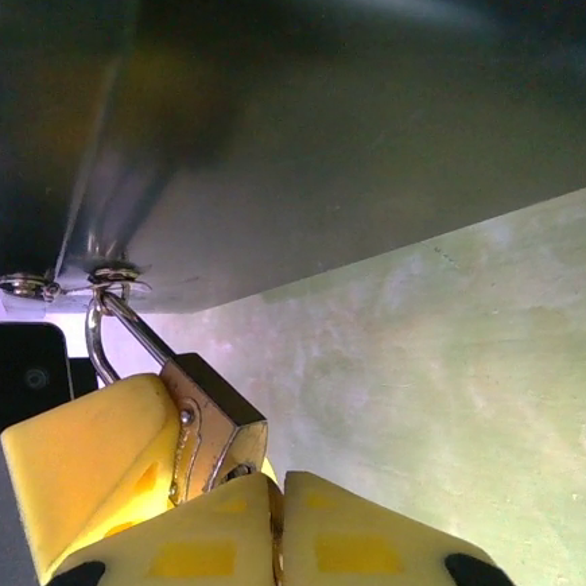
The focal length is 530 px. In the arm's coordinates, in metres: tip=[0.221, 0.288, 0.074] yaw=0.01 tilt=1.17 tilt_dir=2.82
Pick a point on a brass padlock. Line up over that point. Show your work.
Brass padlock: pixel (218, 423)
Spot straight below the gripper: (523, 437)
Gap right in the picture ≈ -0.010 m
Gap up in the picture ≈ 0.012 m
Picture right, in the arm's axes = (cos(yaw), sin(yaw)) = (cos(0.01), sin(0.01)) = (1.000, 0.010)
Picture up, in the arm's axes = (-sin(yaw), cos(yaw)) = (-0.010, 1.000)
Move = gap right × picture right + gap up × picture up = -0.010 × (1.000, 0.010) + 0.012 × (-0.010, 1.000) = (-0.010, 0.012) m
Target = tip + move = (0.221, 0.288) + (-0.010, 0.012) = (0.211, 0.300) m
Distance to move = √((-0.010)² + 0.012²) = 0.016 m
Lined up before moving (within 0.02 m)? 0.016 < 0.02, so yes
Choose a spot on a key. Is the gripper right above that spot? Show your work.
Key: pixel (276, 546)
Spot straight below the gripper: (523, 437)
Gap right in the picture ≈ 0.022 m (as if seen from straight overhead; perspective puts the point's pixel left of the landing spot)
Gap up in the picture ≈ 0.007 m (as if seen from straight overhead; perspective puts the point's pixel below the landing spot)
Picture right, in the arm's axes = (cos(yaw), sin(yaw)) = (cos(0.01), sin(0.01)) = (1.000, 0.010)
Picture up, in the arm's axes = (-sin(yaw), cos(yaw)) = (-0.010, 1.000)
Move = gap right × picture right + gap up × picture up = 0.022 × (1.000, 0.010) + 0.007 × (-0.010, 1.000) = (0.022, 0.007) m
Target = tip + move = (0.221, 0.288) + (0.022, 0.007) = (0.243, 0.295) m
Distance to move = √(0.022² + 0.007²) = 0.023 m
Lined up (within 0.02 m)? 0.023 ≥ 0.02, so no
